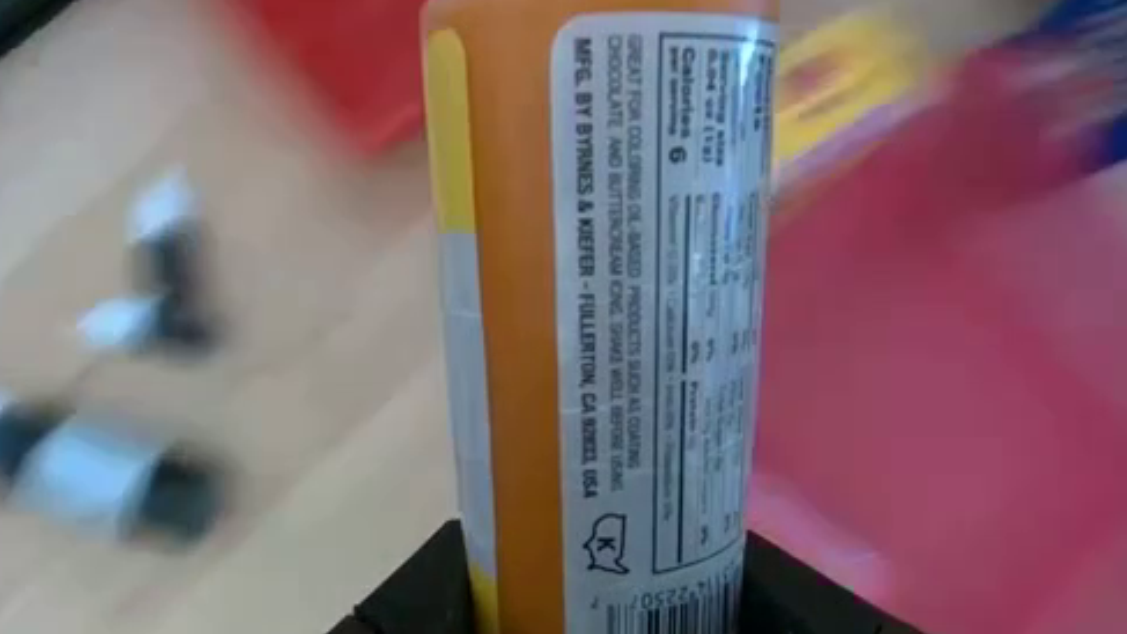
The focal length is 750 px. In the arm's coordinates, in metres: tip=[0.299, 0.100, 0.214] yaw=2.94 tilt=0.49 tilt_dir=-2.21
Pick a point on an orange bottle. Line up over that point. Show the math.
Orange bottle: at (605, 295)
Where the gripper would land: (596, 547)
Error right in the image ≈ -0.014 m
Error up in the image ≈ 0.025 m
Image right, in the arm's axes = (cos(yaw), sin(yaw)) = (cos(2.94), sin(2.94)) = (-0.980, 0.200)
Image up, in the arm's axes = (-sin(yaw), cos(yaw)) = (-0.200, -0.980)
Move = error right × image right + error up × image up = -0.014 × (-0.980, 0.200) + 0.025 × (-0.200, -0.980) = (0.009, -0.027) m
New position = tip + move = (0.299, 0.100) + (0.009, -0.027) = (0.308, 0.073) m
Distance to move = √(0.009² + (-0.027)²) = 0.028 m
Lined up before moving (within 0.02 m)? 0.028 ≥ 0.02, so no
